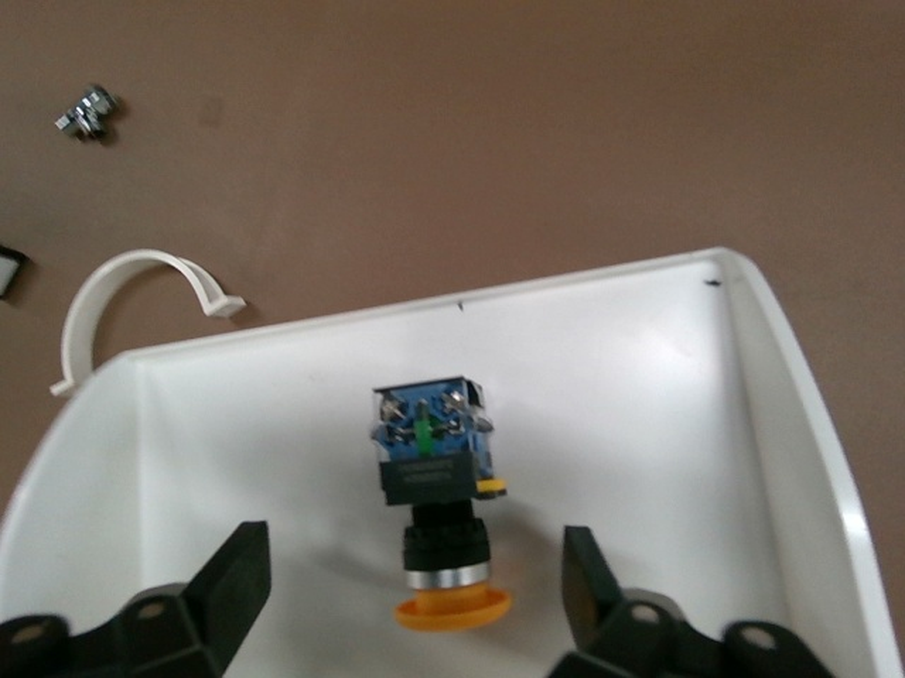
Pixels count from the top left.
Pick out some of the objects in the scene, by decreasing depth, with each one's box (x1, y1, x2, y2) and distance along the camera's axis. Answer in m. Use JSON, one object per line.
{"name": "black and white object", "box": [0, 246, 28, 299], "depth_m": 0.531}
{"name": "silver metal connector", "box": [55, 85, 119, 140], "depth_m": 0.522}
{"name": "white plastic clip ring", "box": [51, 250, 246, 397], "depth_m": 0.500}
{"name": "white plastic bin", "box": [0, 250, 901, 678], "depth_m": 0.193}

